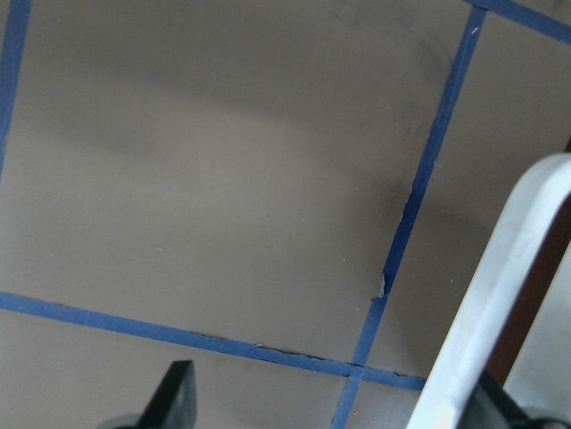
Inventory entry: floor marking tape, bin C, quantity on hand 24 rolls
Question: In this picture, how far from the camera is pixel (x=205, y=416) (cm)? Number only.
Answer: 27.0

Question: Could you estimate how far the point at (x=482, y=313) is from the camera (cm)? Number only.
Answer: 11.9

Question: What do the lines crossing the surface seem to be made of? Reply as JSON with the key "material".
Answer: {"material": "tape"}

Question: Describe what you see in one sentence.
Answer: A grey-brown surface is marked with a grid of blue lines, with a white, curved-edged object at the right and blurry dark shapes along the bottom edge.

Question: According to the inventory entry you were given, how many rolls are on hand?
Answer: 24 rolls

Question: Estimate depth: pixel (x=466, y=23). [cm] Number only.
Answer: 24.0

Question: Tell me how far into the scene pixel (x=434, y=155) sits, measured from the camera. [cm] Number only.
Answer: 25.4

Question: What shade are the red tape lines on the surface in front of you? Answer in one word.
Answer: Blue

